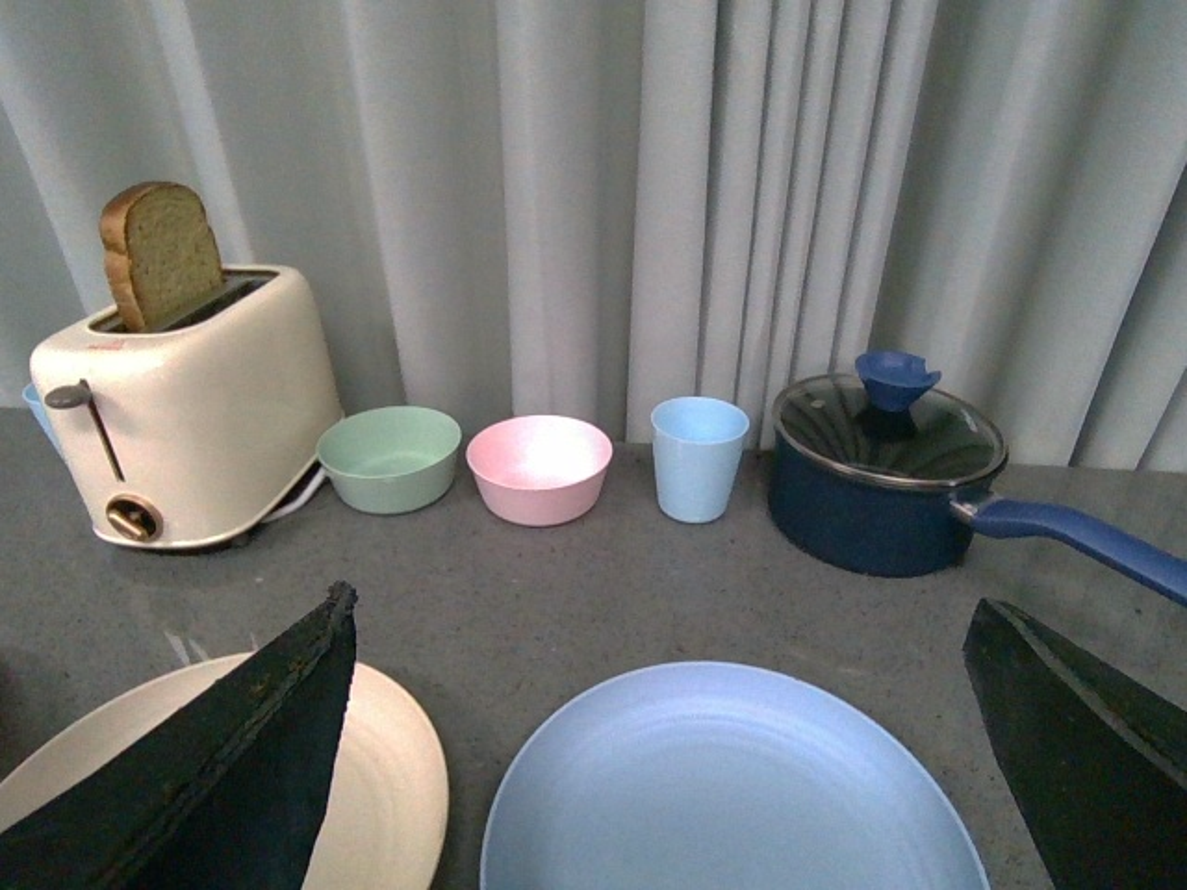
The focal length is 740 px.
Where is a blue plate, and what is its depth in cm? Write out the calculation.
Pixel: (731, 796)
Edges: (505, 775), (930, 775)
Size in the image = 930 - 505 = 425 px
Actual size ≈ 20.9 cm
Distance from the camera = focal length · actual size / size in the image = 740 · 20.9 / 425 = 36.4 cm
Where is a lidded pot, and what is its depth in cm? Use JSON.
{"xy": [887, 473], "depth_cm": 49.0}
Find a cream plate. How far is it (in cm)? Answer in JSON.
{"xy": [401, 777], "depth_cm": 37.0}
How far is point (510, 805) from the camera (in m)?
0.347
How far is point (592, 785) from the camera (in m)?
0.378
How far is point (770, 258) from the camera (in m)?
0.576
